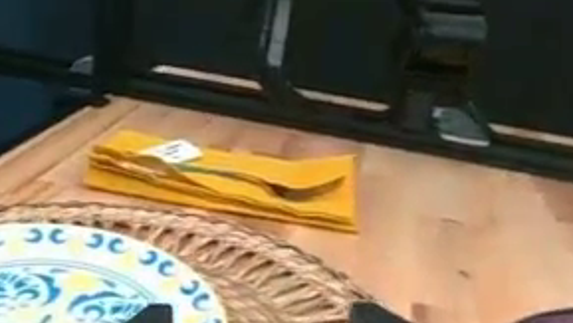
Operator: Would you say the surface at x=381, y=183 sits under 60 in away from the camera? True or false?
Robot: true
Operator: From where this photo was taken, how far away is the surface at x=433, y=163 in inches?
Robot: 28.3 in
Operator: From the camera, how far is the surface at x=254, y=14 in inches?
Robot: 57.7 in
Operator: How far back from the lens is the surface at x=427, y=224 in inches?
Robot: 22.3 in
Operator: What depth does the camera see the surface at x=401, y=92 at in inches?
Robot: 29.7 in
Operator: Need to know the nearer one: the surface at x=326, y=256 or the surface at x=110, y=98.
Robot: the surface at x=326, y=256
